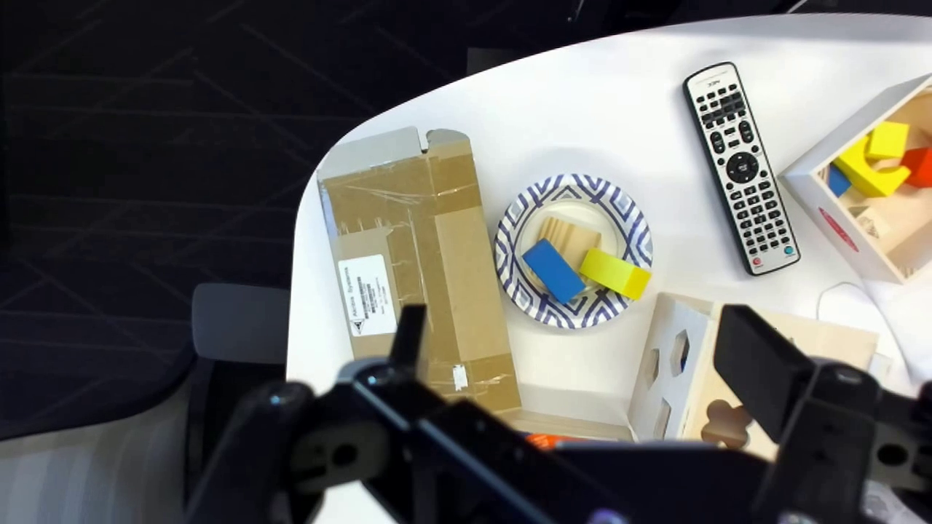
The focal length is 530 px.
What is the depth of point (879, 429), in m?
0.109
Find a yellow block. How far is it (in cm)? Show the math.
Pixel: (619, 275)
Edge pixels: (584, 260), (645, 287)
Span in pixels = sqrt((645 - 584)^2 + (287 - 260)^2) = 67 px
Real span ≈ 6.5 cm
Depth = focal length * real span / span in pixels = 530 * 6.5 / 67 = 51.4 cm
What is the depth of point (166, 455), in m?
0.865
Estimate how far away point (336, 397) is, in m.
0.116
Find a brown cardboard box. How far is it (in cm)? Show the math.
Pixel: (399, 190)
Edge pixels: (343, 291), (492, 261)
Span in pixels = sqrt((492 - 343)^2 + (291 - 261)^2) = 152 px
Real span ≈ 15.3 cm
Depth = focal length * real span / span in pixels = 530 * 15.3 / 152 = 53.3 cm
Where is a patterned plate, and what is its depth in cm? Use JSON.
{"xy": [574, 197], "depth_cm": 53.6}
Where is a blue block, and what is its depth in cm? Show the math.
Pixel: (564, 284)
Edge pixels: (532, 247), (574, 296)
Span in pixels = sqrt((574 - 532)^2 + (296 - 247)^2) = 65 px
Real span ≈ 6.3 cm
Depth = focal length * real span / span in pixels = 530 * 6.3 / 65 = 51.4 cm
